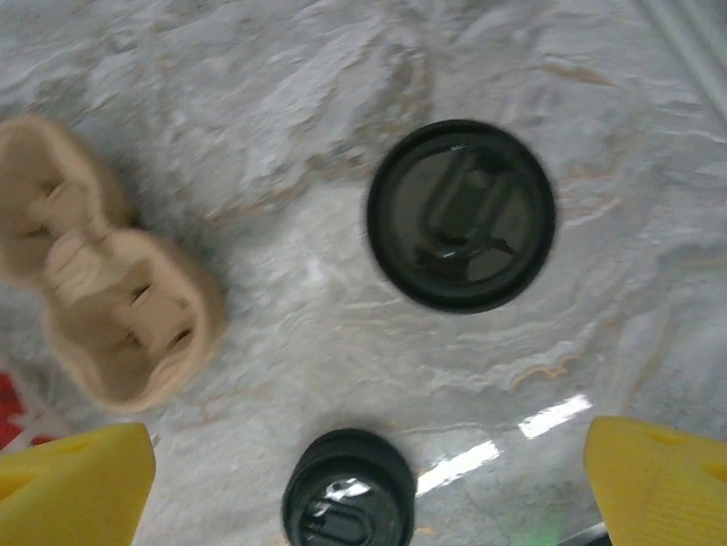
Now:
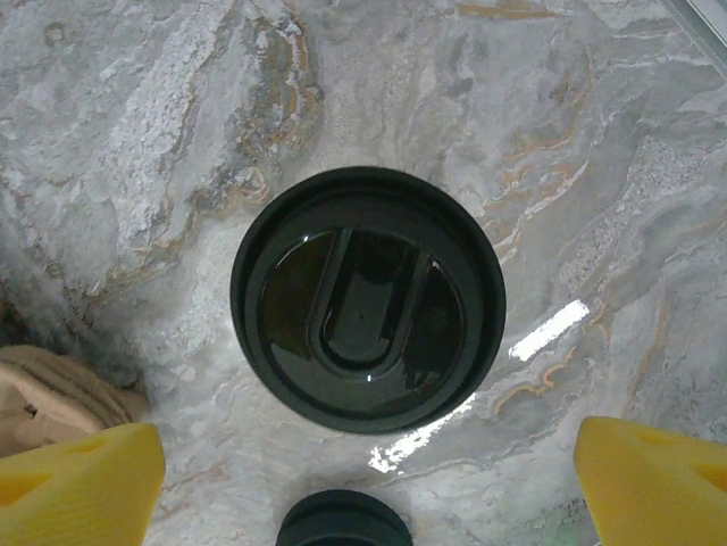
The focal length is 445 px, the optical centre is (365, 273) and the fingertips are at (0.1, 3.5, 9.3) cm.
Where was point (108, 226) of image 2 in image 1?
[237, 168]
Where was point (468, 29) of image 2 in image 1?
[549, 82]
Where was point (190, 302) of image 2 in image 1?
[284, 240]
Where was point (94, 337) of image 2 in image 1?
[197, 252]
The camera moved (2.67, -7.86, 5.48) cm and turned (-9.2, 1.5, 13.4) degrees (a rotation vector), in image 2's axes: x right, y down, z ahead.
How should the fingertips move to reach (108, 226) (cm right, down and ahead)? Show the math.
Match in image 1: (237, 168)
Lens distortion: small
Without the rotation = (237, 168) rotated by (9.2, -1.5, -13.4) degrees = (187, 125)
Shift in y = 125 − 226 = -101 px
Pixels from centre = 125 − 273 = -148 px
Depth = (focal length × move down − pixels from centre × move ahead) ÷ shift = (445 × (-7.86) − (-148) × 5.48) ÷ (-101) = (-3497.7 − (-811.04)) ÷ (-101) = -2686.66 ÷ (-101) = 26.6 cm
Right of the camera = (x − centre x) × depth ÷ focal length = (108 − 365) × 26.6 ÷ 445 = -15.4 cm
Down from the camera = (y − centre y) × depth ÷ focal length = (226 − 273) × 26.6 ÷ 445 = -2.8 cm
From the fingertips = (right, down, depth) − fingertips = (-15.4, -2.8, 26.6) − (0.1, 3.5, 9.3) = (-15.5, -6.3, 17.3) cm
Between the fingers? no
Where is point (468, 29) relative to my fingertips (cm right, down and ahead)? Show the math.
Match in image 1: (549, 82)
Lens distortion: small
Without the rotation = (549, 82) rotated by (9.2, -1.5, -13.4) degrees = (490, -48)
Shift in y = -48 − 29 = -77 px
Pixels from centre = -48 − 273 = -321 px
Depth = (focal length × move down − pixels from centre × move ahead) ÷ shift = (445 × (-7.86) − (-321) × 5.48) ÷ (-77) = (-3497.7 − (-1759.08)) ÷ (-77) = -1738.62 ÷ (-77) = 22.6 cm
Right of the camera = (x − centre x) × depth ÷ focal length = (468 − 365) × 22.6 ÷ 445 = 5.2 cm
Down from the camera = (y − centre y) × depth ÷ focal length = (29 − 273) × 22.6 ÷ 445 = -12.4 cm
From the fingertips = (right, down, depth) − fingertips = (5.2, -12.4, 22.6) − (0.1, 3.5, 9.3) = (5.1, -15.9, 13.3) cm
Between the fingers? no
